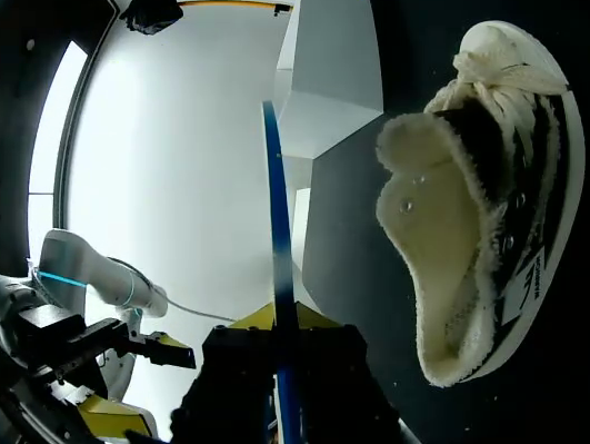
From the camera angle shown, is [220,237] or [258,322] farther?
[220,237]

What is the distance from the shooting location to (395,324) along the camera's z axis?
245mm

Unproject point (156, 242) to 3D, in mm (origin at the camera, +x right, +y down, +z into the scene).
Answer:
(-867, 126, 1279)

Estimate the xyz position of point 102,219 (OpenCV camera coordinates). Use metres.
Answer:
(-1.261, -0.014, 1.158)

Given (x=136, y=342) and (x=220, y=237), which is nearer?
(x=136, y=342)

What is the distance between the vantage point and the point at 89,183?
1.102 m

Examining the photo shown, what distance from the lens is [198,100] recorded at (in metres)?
1.268

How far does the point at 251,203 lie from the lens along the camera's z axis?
138.9 centimetres

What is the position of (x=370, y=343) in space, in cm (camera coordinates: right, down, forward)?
(10.9, 17.2, 29.0)

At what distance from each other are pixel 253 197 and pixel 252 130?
425 mm

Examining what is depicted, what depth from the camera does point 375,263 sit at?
0.313 meters

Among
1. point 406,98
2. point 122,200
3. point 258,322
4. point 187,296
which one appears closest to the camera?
point 258,322

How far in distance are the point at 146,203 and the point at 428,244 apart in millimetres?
1502

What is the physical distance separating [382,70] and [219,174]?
1.206 metres

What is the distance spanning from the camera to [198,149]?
130.4 cm

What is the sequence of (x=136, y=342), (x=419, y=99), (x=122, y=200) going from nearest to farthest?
(x=136, y=342) < (x=419, y=99) < (x=122, y=200)

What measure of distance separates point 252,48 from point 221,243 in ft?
4.370

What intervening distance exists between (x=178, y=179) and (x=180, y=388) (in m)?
1.516

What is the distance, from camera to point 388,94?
0.287 meters

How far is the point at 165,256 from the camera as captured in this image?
1.304m

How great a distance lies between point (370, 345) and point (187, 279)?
1347 mm

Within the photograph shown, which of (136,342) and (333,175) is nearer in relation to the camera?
(136,342)

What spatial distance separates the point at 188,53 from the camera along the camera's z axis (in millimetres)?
1189
